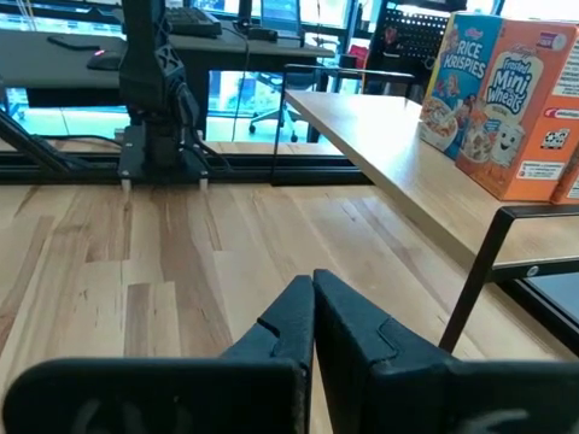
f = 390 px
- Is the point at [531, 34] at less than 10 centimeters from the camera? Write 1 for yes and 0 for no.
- 0
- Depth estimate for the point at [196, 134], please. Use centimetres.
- 59.3 centimeters
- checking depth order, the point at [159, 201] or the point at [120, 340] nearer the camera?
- the point at [120, 340]
